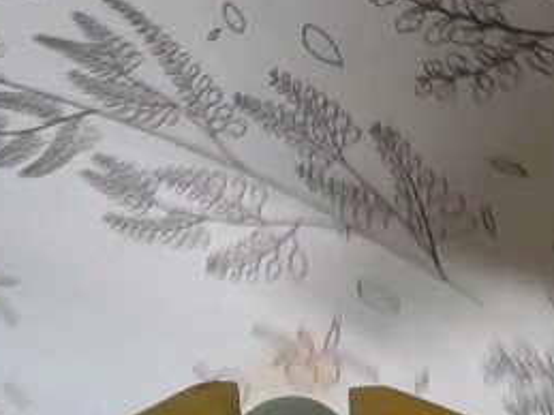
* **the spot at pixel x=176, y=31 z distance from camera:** 0.119 meters
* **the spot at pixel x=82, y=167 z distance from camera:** 0.133 meters
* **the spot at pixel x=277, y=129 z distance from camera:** 0.118 meters
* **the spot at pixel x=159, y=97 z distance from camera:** 0.123 meters
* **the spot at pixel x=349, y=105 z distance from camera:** 0.113 meters
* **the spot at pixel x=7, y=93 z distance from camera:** 0.133 meters
